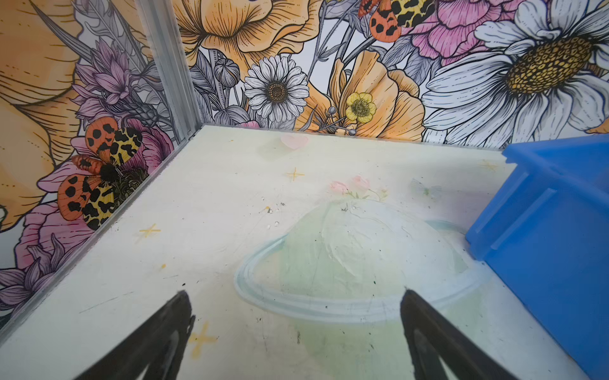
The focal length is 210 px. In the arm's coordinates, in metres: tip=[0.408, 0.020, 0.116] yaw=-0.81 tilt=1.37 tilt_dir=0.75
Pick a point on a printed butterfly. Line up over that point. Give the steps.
Printed butterfly: at (85, 194)
Going straight down, the gripper lands at: (292, 373)
Offset right in the picture ≈ -0.272 m
Offset up in the picture ≈ 0.173 m
Picture right, in the arm's axes = (cos(yaw), sin(yaw)) = (cos(-0.81), sin(-0.81)) = (0.689, -0.724)
Picture up, in the arm's axes = (-sin(yaw), cos(yaw)) = (0.724, 0.689)
Move = offset right × picture right + offset up × picture up = -0.272 × (0.689, -0.724) + 0.173 × (0.724, 0.689) = (-0.062, 0.316) m
Target = tip + move = (0.408, 0.020) + (-0.062, 0.316) = (0.346, 0.336) m
Length of the move = √((-0.062)² + 0.316²) = 0.322 m
Lined up before the move (within 0.02 m)? 0.322 ≥ 0.02, so no
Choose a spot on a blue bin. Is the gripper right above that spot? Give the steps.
Blue bin: at (538, 234)
Going straight down, the gripper lands at: (292, 373)
Offset right in the picture ≈ 0.203 m
Offset up in the picture ≈ 0.069 m
Picture right, in the arm's axes = (cos(yaw), sin(yaw)) = (cos(-0.81), sin(-0.81)) = (0.689, -0.724)
Picture up, in the arm's axes = (-sin(yaw), cos(yaw)) = (0.724, 0.689)
Move = offset right × picture right + offset up × picture up = 0.203 × (0.689, -0.724) + 0.069 × (0.724, 0.689) = (0.190, -0.099) m
Target = tip + move = (0.408, 0.020) + (0.190, -0.099) = (0.598, -0.079) m
Length of the move = √(0.190² + (-0.099)²) = 0.214 m
Lined up (within 0.02 m)? 0.214 ≥ 0.02, so no
